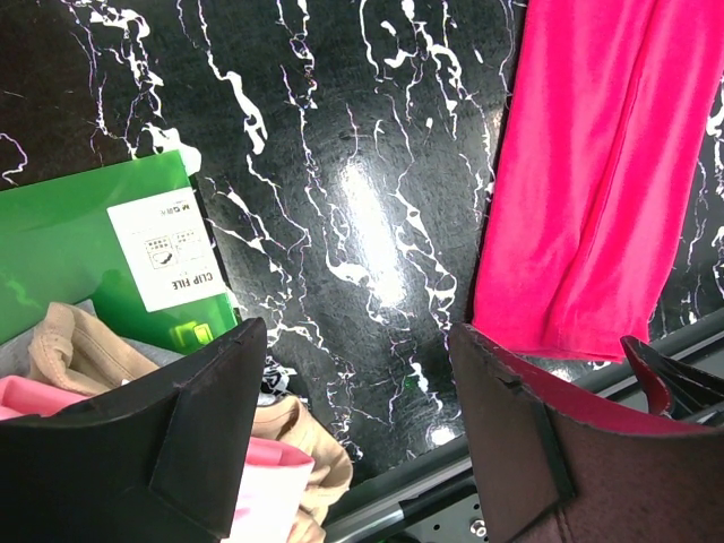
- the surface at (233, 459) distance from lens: 11.3 cm
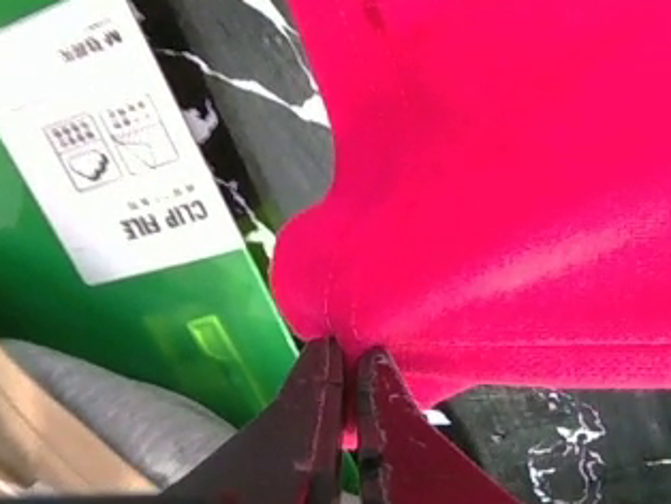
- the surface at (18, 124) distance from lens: 21.6 cm
